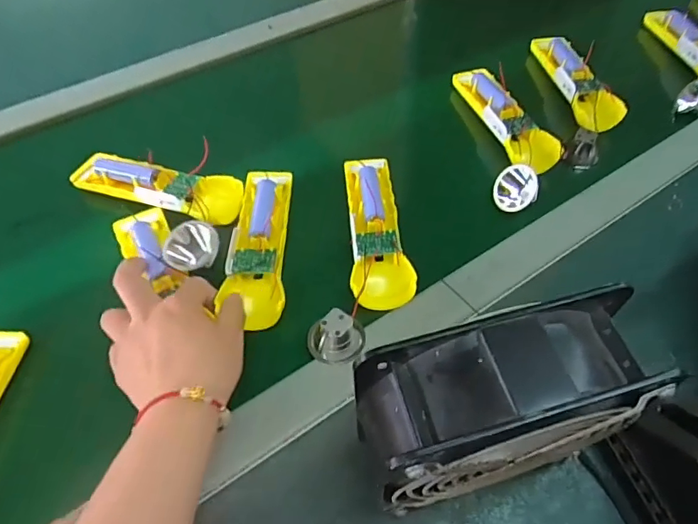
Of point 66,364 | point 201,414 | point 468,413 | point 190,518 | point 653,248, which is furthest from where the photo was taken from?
point 66,364

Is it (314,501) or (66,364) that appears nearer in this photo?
(314,501)

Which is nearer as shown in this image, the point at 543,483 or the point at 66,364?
the point at 543,483

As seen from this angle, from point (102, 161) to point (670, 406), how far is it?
1.607 feet

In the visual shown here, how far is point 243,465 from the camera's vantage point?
33.2 centimetres

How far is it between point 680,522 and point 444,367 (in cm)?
19.9

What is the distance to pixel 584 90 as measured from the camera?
1.540 feet

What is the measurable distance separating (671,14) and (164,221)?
0.552 m

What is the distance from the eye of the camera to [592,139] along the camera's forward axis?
0.437 m

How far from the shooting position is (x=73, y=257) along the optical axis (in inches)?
19.04

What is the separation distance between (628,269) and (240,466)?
32.3 centimetres

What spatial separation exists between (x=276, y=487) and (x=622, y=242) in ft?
1.053

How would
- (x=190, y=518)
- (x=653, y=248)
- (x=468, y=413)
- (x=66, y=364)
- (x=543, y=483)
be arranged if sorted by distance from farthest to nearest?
(x=66, y=364) > (x=653, y=248) > (x=543, y=483) > (x=190, y=518) > (x=468, y=413)

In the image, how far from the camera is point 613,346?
23.4 cm

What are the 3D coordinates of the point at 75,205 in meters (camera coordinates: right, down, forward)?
(-0.265, -0.055, 0.500)

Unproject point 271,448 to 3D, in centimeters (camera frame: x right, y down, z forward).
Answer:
(-5.2, 12.7, 33.8)

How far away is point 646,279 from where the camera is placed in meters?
0.376

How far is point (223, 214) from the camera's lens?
1.446 feet

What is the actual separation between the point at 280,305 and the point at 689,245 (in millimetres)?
329

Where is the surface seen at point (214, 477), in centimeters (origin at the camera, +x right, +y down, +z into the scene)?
(-8.7, 14.0, 32.6)

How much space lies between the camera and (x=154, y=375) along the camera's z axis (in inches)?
12.20

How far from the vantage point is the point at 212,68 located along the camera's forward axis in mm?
562

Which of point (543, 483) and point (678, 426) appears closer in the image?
point (678, 426)
